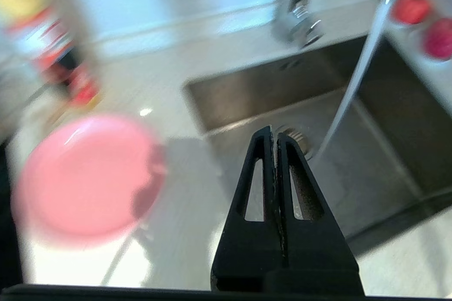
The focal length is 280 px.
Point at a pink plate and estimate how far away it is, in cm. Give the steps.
Position in the image: (84, 175)
Edge pixels: (60, 240), (123, 116)
Size in pixels = sqrt((123 - 60)**2 + (240 - 116)**2) = 139 px
Physical size ~ 20.9 cm
Depth = focal length * physical size / size in pixels = 280 * 20.9 / 139 = 42.1 cm
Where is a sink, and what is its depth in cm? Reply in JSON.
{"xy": [433, 133], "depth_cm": 65.7}
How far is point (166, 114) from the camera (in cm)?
50.1
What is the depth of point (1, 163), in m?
0.425
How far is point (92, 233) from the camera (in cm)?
39.5
